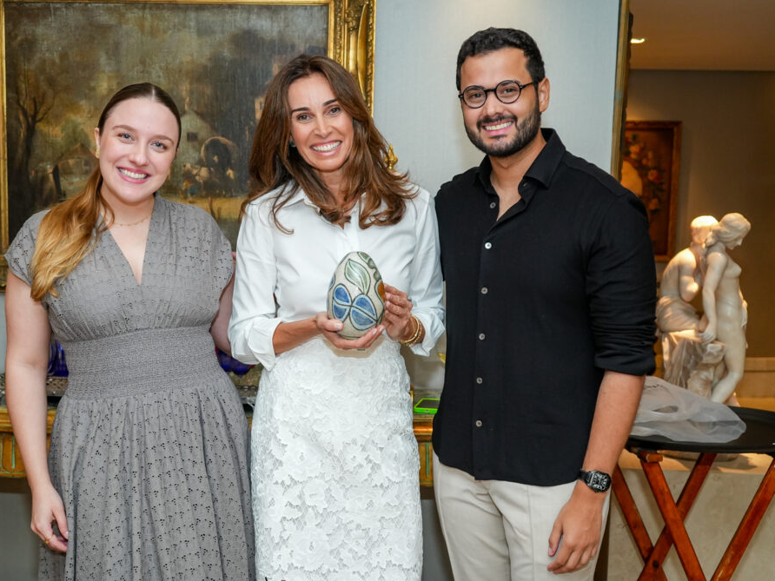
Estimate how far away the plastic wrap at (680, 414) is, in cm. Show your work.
Edge pixels: (639, 402), (744, 431)
Real span ≈ 30.9 cm
Span in pixels = √((744 − 639)² + (431 − 402)²) = 109 px
Focal length ≈ 760 px
Distance = focal length × real span ÷ span in pixels = 760 × 30.9 ÷ 109 = 215.4 cm
